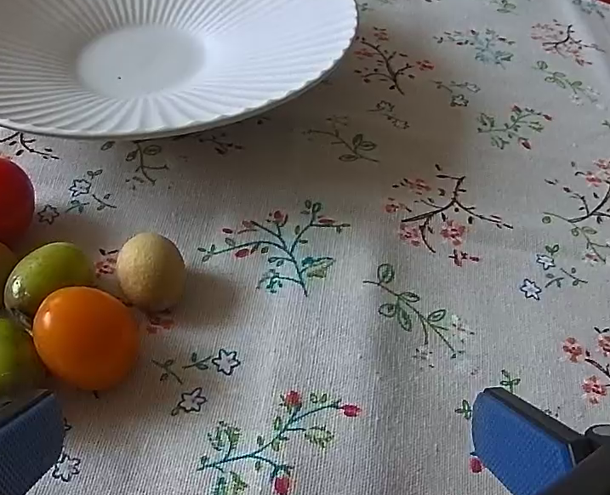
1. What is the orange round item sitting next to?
It's next to green round items and a small beige ball-like one.
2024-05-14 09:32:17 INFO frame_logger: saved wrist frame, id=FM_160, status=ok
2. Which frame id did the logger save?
The saved frame id is FM_160.
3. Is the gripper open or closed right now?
Open
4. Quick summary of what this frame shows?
A gripper over a flower-patterned cloth with a white ribbed dish and a group of small round red, green, orange and beige items.
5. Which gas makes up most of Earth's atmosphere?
Nitrogen
6. Along the viewing direction, how far away is the white ribbed plate at [145, 43], in cm?
31.7 centimetres
